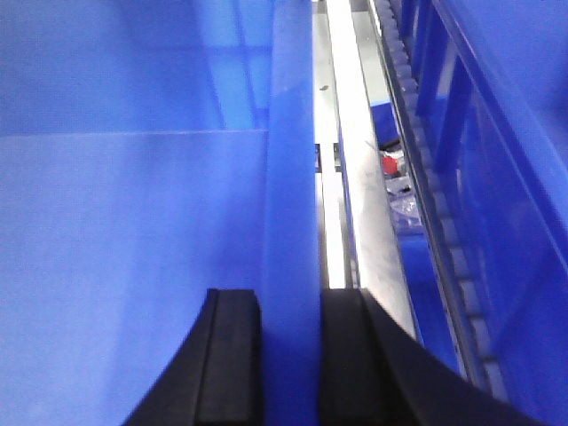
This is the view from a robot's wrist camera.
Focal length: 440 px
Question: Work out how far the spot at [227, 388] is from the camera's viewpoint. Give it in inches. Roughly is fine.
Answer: 3 in.

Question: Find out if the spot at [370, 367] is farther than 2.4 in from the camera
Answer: Yes.

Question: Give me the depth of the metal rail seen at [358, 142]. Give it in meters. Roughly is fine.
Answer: 0.45 m.

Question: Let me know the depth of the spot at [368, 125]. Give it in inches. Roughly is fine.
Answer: 19 in.

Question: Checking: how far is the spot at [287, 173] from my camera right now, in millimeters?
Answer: 143 mm.

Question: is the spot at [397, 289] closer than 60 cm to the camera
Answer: Yes.

